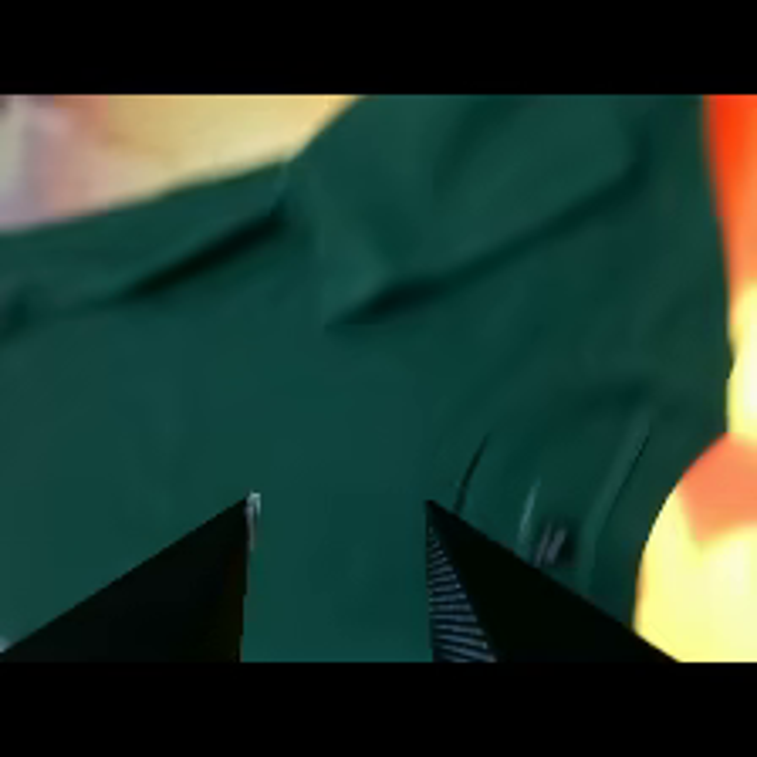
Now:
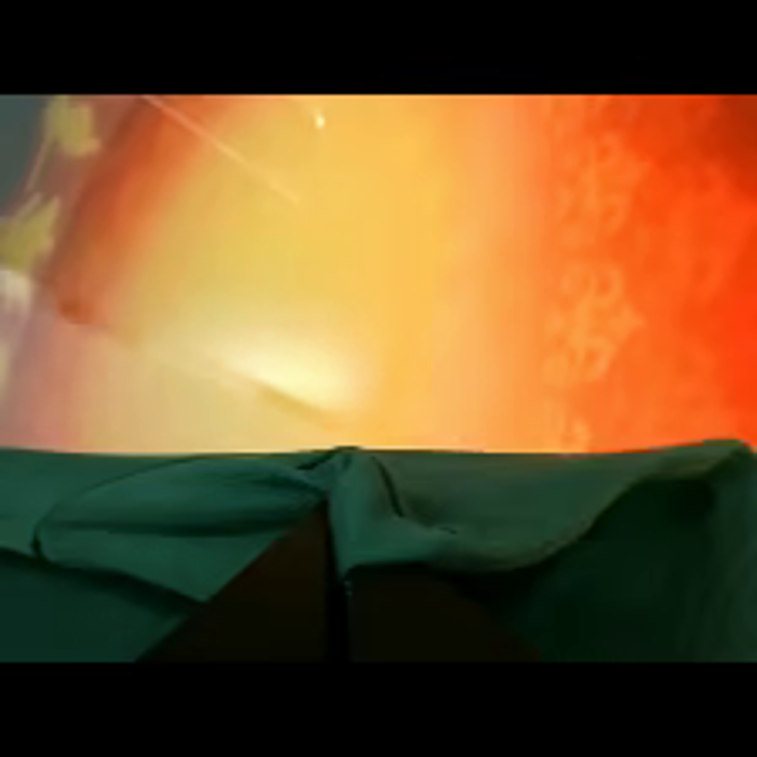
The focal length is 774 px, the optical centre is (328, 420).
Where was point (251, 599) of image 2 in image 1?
on the gripper
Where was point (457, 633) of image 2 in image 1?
on the gripper
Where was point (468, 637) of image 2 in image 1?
on the gripper
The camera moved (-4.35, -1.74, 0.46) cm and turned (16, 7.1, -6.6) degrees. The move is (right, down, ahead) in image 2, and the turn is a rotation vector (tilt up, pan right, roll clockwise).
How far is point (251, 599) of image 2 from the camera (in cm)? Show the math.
Match in image 1: it moves with the camera, so can't triangulate
Depth by eye ≈ 13.8 cm
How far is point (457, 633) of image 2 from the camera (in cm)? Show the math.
Match in image 1: it moves with the camera, so can't triangulate
Depth by eye ≈ 12.8 cm
